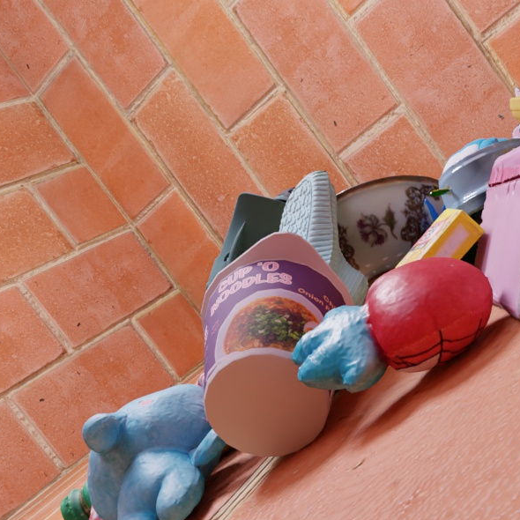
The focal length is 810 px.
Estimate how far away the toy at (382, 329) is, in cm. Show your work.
Endpoints: (298, 376), (488, 280)
Real size ≈ 13.0 cm
Size in pixels = √((488 - 298)² + (376 - 280)²) = 213 px
Depth = focal length × real size / size in pixels = 810 × 13.0 / 213 = 49.4 cm
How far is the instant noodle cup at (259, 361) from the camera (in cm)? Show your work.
Endpoints: (289, 232), (245, 453)
Real size ≈ 16.1 cm
Size in pixels = √((289 - 245)² + (453 - 232)²) = 225 px
Depth = focal length × real size / size in pixels = 810 × 16.1 / 225 = 58.0 cm
